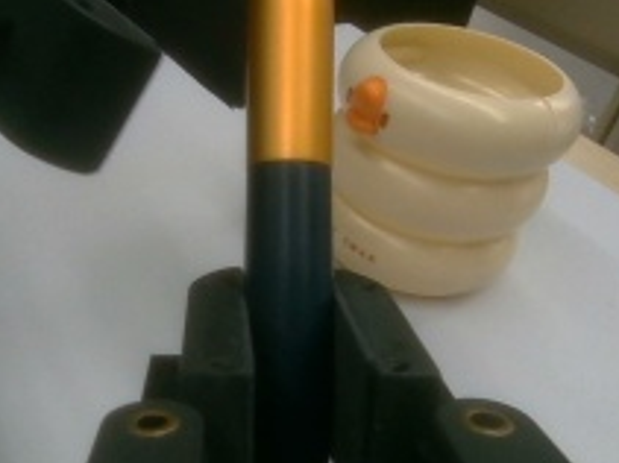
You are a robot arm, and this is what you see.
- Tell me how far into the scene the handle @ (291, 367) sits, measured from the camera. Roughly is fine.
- ~84 mm
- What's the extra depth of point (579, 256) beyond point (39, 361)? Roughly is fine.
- ~134 mm
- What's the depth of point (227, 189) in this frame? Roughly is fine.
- ~349 mm
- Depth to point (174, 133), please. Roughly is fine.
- ~385 mm
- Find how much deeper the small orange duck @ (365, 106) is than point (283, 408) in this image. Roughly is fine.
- ~179 mm
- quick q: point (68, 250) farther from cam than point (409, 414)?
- Yes
